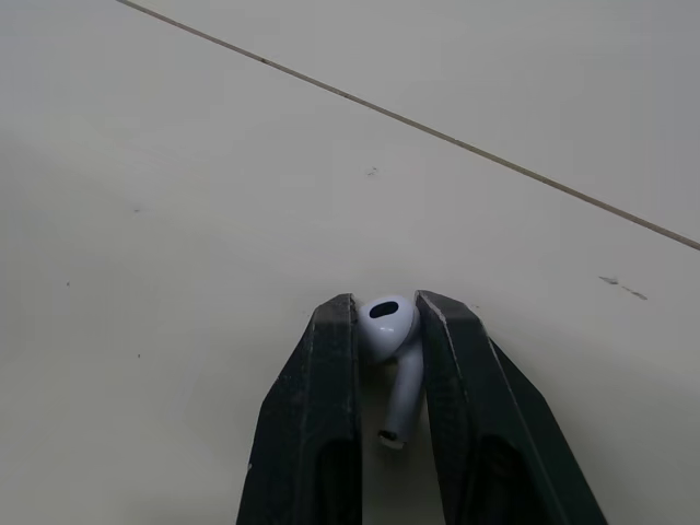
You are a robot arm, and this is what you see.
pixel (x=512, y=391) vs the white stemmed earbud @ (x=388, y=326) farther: The white stemmed earbud @ (x=388, y=326).
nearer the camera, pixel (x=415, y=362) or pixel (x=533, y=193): Pixel (x=415, y=362).
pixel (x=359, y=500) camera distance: 0.064 meters.
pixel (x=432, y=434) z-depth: 0.076 meters.
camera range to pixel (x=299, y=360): 0.072 meters.
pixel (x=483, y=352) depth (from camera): 0.070 meters.
